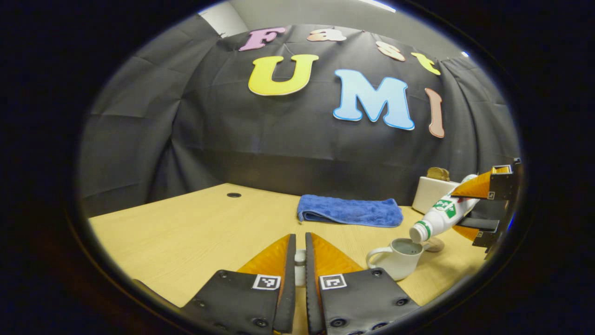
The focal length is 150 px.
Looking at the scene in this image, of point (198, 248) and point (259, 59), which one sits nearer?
point (198, 248)

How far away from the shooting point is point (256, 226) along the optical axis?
1.075ft

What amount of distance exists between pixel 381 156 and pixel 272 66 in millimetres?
748

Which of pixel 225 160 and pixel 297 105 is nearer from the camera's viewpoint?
pixel 297 105

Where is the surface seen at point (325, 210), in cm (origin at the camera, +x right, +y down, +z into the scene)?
(8.2, 14.0, 41.9)

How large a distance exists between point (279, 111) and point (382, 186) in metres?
0.60

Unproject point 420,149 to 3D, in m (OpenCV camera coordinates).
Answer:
(0.590, -0.107, 0.520)

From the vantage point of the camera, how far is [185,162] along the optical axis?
0.63 m

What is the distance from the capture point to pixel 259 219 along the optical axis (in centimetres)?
37.2

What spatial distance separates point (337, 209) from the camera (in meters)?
0.44

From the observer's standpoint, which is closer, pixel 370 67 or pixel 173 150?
pixel 370 67

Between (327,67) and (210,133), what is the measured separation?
716mm

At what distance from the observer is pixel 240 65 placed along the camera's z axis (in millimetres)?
589

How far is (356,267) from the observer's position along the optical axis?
0.07 m

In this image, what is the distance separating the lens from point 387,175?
1.857 ft

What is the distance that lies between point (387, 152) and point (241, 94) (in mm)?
748

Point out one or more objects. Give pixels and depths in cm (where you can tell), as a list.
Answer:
- wooden tabletop (186,223): 26.0 cm
- white box (432,193)
- folded blue towel (349,211): 41.9 cm
- teapot lid (300,272): 7.0 cm
- bottle (444,215)
- open teapot (400,257): 12.6 cm

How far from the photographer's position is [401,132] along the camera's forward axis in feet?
1.73
